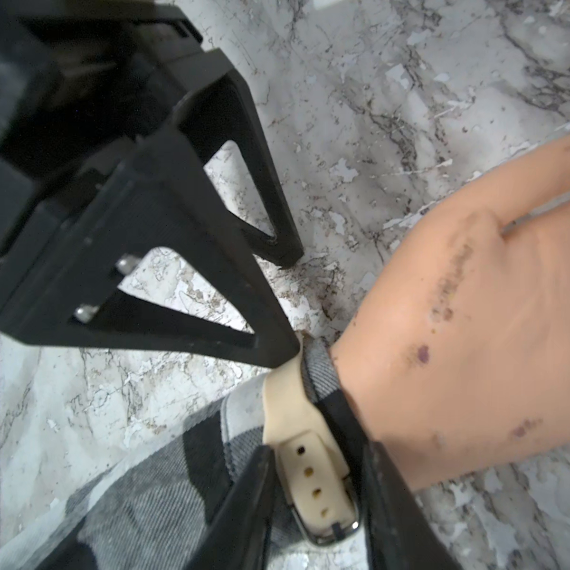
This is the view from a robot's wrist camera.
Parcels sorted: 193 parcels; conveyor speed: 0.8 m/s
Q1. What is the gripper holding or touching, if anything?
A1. The pale wrist band

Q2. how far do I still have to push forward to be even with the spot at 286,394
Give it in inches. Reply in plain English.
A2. The spot at 286,394 is 0.5 inches ahead.

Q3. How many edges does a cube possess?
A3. A cube possesses twelve edges.

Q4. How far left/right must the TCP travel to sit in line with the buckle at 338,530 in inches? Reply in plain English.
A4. Approximately 0.3 inches right.

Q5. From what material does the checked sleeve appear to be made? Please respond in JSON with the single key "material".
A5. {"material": "woven fabric"}

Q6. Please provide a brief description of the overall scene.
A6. A hand and forearm, which appear to be artificial, rest on a grey and white marble-patterned surface, with a checked sleeve covering the forearm. A pale band with holes and a metal buckle is fastened around the wrist. A black angular structure with open triangular sections stands beside the arm.

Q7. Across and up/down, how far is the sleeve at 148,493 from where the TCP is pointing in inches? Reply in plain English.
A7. 2.1 inches left and 0.6 inches down in the gripper's frame.

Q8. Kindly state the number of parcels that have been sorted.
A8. A total of 193 parcels have been sorted.

